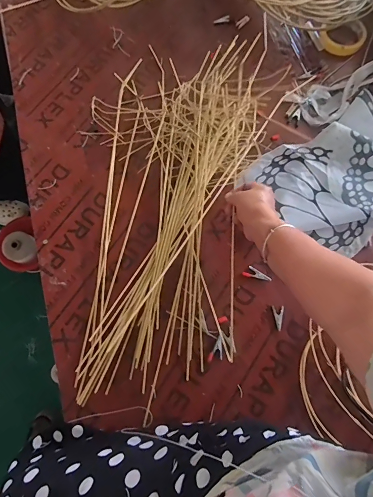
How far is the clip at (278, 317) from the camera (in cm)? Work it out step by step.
Opposite edges: (280, 307), (280, 331)
Real size: about 4.0 cm
Size in the image = 331 - 307 = 24 px
Focal length: about 340 px
Depth = focal length * real size / size in the image = 340 * 4.0 / 24 = 56.7 cm
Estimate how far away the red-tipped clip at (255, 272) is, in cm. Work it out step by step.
Opposite edges: (241, 272), (271, 279)
Real size: about 5.3 cm
Size in the image = sqrt((271 - 241)^2 + (279 - 272)^2) = 31 px
Depth = focal length * real size / size in the image = 340 * 5.3 / 31 = 58.1 cm
